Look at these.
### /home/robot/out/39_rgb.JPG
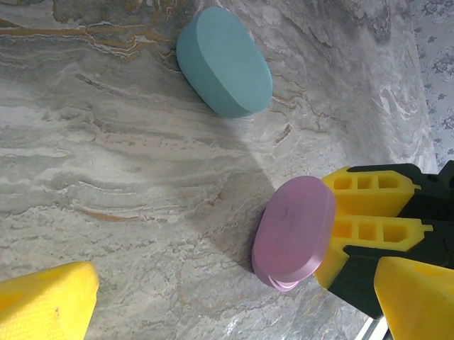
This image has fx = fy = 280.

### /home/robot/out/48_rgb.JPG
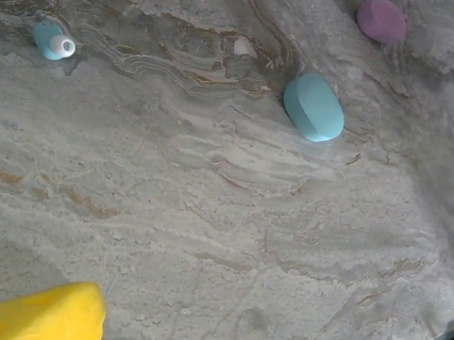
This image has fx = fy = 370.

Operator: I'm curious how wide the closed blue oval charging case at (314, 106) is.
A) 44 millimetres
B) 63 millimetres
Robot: A) 44 millimetres
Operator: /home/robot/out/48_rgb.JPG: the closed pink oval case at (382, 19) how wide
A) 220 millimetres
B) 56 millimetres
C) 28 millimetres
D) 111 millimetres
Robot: B) 56 millimetres
